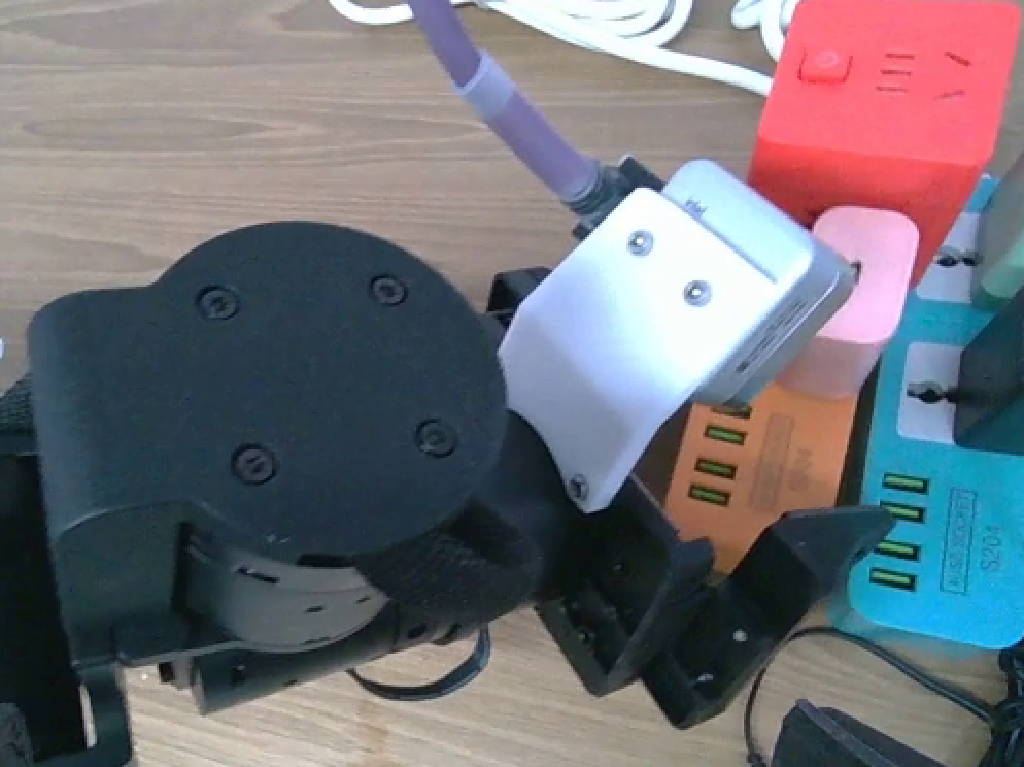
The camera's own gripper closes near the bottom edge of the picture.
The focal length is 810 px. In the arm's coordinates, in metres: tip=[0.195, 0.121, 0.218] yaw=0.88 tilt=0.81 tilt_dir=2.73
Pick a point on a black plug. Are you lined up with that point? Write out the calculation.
Black plug: at (1006, 368)
Going straight down, the gripper lands at: (570, 743)
Error right in the image ≈ 0.132 m
Error up in the image ≈ 0.096 m
Image right, in the arm's axes = (cos(yaw), sin(yaw)) = (cos(0.88), sin(0.88)) = (0.637, 0.771)
Image up, in the arm's axes = (-sin(yaw), cos(yaw)) = (-0.771, 0.637)
Move = error right × image right + error up × image up = 0.132 × (0.637, 0.771) + 0.096 × (-0.771, 0.637) = (0.010, 0.163) m
Goal = tip + move = (0.195, 0.121) + (0.010, 0.163) = (0.205, 0.284) m
Distance to move = √(0.010² + 0.163²) = 0.163 m
Lined up (within 0.02 m)? 0.163 ≥ 0.02, so no
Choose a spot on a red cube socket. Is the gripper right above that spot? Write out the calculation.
Red cube socket: at (882, 114)
Going straight down, the gripper lands at: (570, 743)
Error right in the image ≈ 0.107 m
Error up in the image ≈ 0.165 m
Image right, in the arm's axes = (cos(yaw), sin(yaw)) = (cos(0.88), sin(0.88)) = (0.637, 0.771)
Image up, in the arm's axes = (-sin(yaw), cos(yaw)) = (-0.771, 0.637)
Move = error right × image right + error up × image up = 0.107 × (0.637, 0.771) + 0.165 × (-0.771, 0.637) = (-0.059, 0.188) m
Goal = tip + move = (0.195, 0.121) + (-0.059, 0.188) = (0.136, 0.309) m
Distance to move = √((-0.059)² + 0.188²) = 0.197 m
Lined up (within 0.02 m)? 0.197 ≥ 0.02, so no
